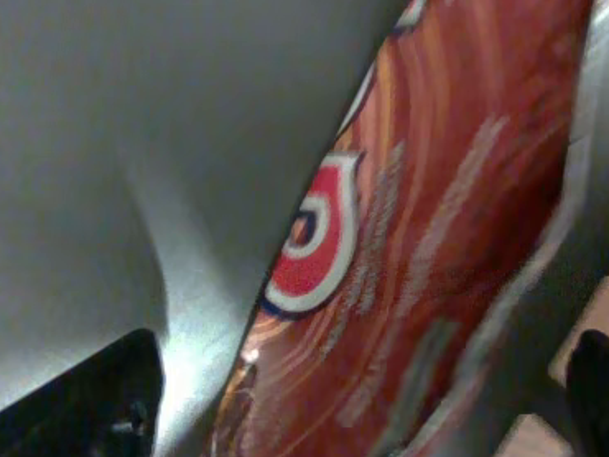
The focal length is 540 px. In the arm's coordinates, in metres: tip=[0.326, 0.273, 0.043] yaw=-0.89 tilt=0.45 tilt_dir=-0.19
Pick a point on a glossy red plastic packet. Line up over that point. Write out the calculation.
Glossy red plastic packet: at (410, 237)
Where the gripper would land: (345, 342)
Gap right in the image ≈ 0.012 m
Gap up in the image ≈ 0.020 m
Image right, in the arm's axes = (cos(yaw), sin(yaw)) = (cos(-0.89), sin(-0.89)) = (0.629, -0.777)
Image up, in the arm's axes = (-sin(yaw), cos(yaw)) = (0.777, 0.629)
Move = gap right * image right + gap up * image up = 0.012 * (0.629, -0.777) + 0.020 * (0.777, 0.629) = (0.023, 0.003) m
New position = tip + move = (0.326, 0.273) + (0.023, 0.003) = (0.349, 0.276) m
Distance to move = sqrt(0.023^2 + 0.003^2) = 0.023 m
Lined up before moving (within 0.02 m)? 0.023 >= 0.02, so no
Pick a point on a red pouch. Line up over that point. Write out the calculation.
Red pouch: at (443, 188)
Where the gripper would land: (345, 342)
Gap right in the image ≈ 0.018 m
Gap up in the image ≈ 0.029 m
Image right, in the arm's axes = (cos(yaw), sin(yaw)) = (cos(-0.89), sin(-0.89)) = (0.629, -0.777)
Image up, in the arm's axes = (-sin(yaw), cos(yaw)) = (0.777, 0.629)
Move = gap right * image right + gap up * image up = 0.018 * (0.629, -0.777) + 0.029 * (0.777, 0.629) = (0.034, 0.004) m
New position = tip + move = (0.326, 0.273) + (0.034, 0.004) = (0.360, 0.277) m
Distance to move = sqrt(0.034^2 + 0.004^2) = 0.034 m
Lined up before moving (within 0.02 m)? 0.034 >= 0.02, so no
